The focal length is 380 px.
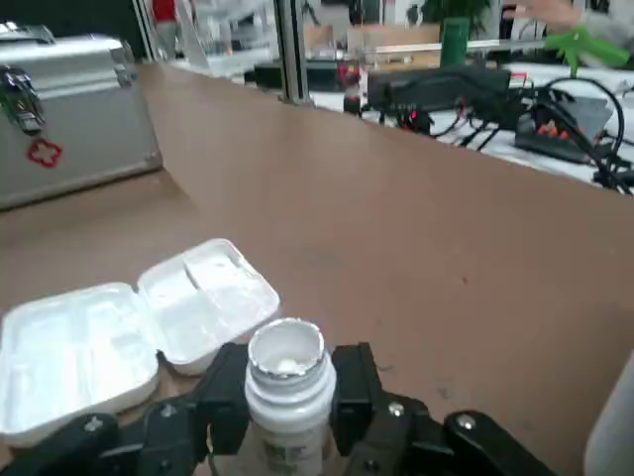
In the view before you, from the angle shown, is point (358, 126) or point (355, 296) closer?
point (355, 296)

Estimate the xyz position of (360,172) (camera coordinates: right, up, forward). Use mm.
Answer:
(48, 85, 465)

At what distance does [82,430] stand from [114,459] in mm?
10

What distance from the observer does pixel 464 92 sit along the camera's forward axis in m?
0.67

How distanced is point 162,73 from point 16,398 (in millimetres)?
1335

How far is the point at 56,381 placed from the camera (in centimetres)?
20.7

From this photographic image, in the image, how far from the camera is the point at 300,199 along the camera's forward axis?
41.3cm

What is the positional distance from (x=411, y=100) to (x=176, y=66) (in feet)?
3.62

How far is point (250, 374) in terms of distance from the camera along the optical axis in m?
0.12

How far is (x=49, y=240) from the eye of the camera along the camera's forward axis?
375 millimetres

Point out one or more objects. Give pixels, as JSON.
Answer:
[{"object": "bottle", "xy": [286, 368]}]

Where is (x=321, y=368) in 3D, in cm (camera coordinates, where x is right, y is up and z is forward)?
(0.0, -3.8, 11.5)

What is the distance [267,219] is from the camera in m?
0.38

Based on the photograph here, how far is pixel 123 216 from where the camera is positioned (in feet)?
1.34

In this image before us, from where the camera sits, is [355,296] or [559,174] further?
[559,174]

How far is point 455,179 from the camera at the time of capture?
42.8cm

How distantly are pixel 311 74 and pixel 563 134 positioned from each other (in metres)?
0.59

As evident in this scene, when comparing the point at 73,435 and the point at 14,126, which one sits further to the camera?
the point at 14,126
